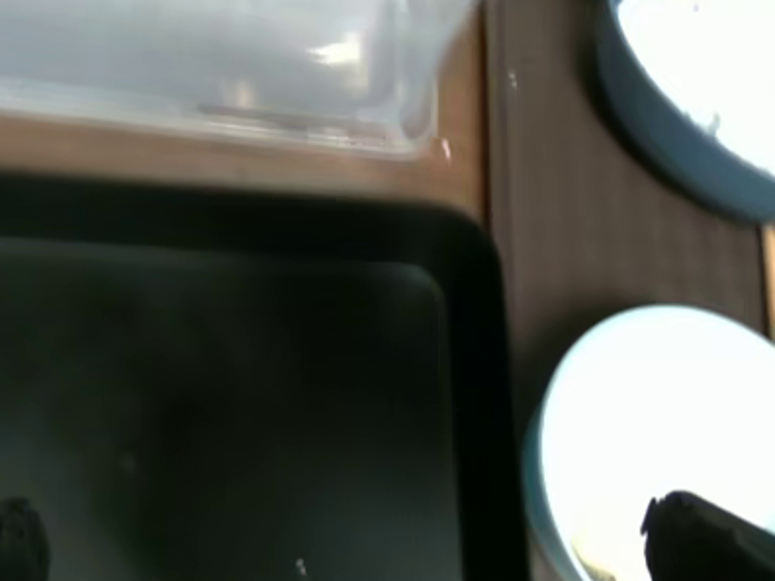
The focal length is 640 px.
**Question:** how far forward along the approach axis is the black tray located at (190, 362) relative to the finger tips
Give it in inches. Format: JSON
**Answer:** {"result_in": 6}

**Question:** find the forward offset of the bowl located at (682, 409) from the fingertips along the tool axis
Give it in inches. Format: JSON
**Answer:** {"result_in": 6}

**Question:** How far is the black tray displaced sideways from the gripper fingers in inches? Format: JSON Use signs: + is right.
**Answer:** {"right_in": -2}

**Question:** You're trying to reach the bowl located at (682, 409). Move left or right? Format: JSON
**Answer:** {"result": "right"}

